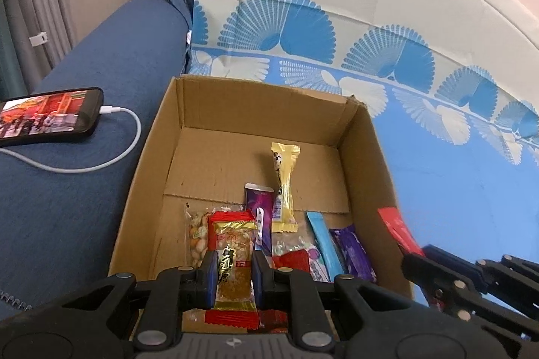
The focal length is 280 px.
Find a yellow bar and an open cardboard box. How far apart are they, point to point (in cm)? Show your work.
Yellow bar: pixel (283, 185), depth ≈ 35.1 cm
Open cardboard box: pixel (364, 177), depth ≈ 35.0 cm
Difference across the image ≈ 11.3 cm
Depth difference = 35.1 − 35.0 = 0.1 cm
Total distance = √(difference across the image² + depth difference²) = √(11.3² + 0.1²) = 11.3 cm
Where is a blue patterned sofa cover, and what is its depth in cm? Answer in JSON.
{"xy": [469, 182], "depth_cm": 46.3}
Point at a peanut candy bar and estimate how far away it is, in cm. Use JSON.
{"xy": [233, 256], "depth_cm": 14.7}
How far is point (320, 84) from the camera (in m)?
0.581
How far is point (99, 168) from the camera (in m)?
0.244
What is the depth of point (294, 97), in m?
0.376
